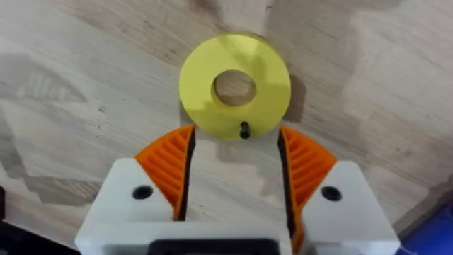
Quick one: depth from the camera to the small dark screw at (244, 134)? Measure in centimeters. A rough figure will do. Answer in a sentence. The small dark screw at (244, 134) has a depth from the camera of 21 cm.
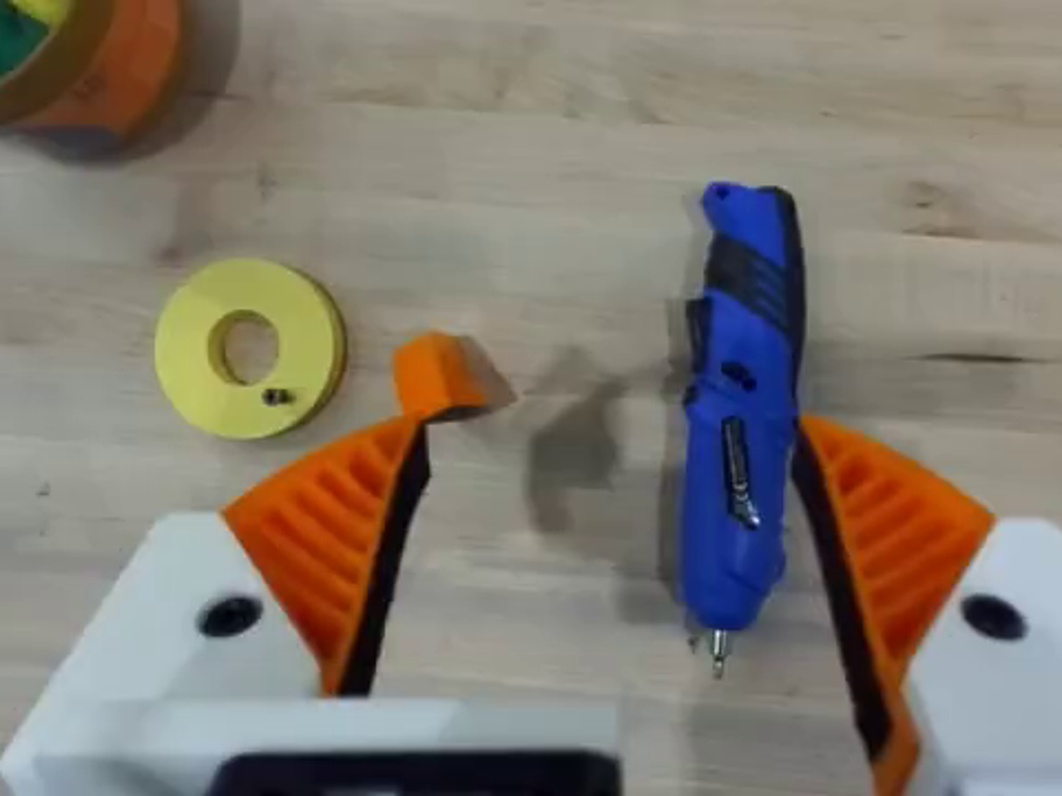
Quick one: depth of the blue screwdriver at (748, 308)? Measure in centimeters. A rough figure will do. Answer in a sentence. The blue screwdriver at (748, 308) has a depth from the camera of 36 cm.
